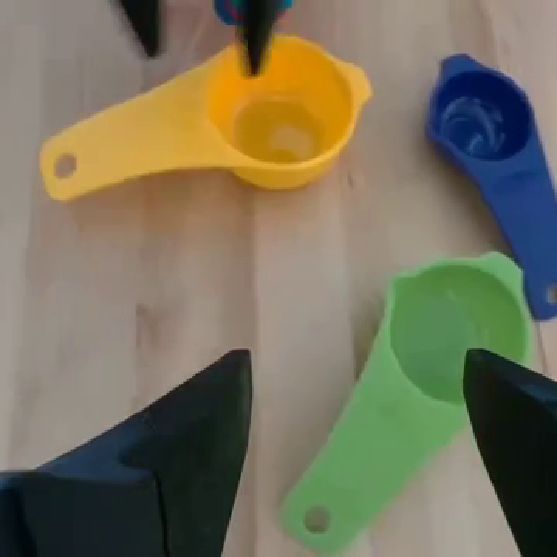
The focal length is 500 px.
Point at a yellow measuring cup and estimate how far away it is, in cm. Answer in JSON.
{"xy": [265, 126], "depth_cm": 24.4}
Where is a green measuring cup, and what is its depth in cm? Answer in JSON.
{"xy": [457, 310], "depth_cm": 22.2}
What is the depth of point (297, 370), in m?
0.219
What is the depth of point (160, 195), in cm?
23.0
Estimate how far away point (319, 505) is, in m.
0.198
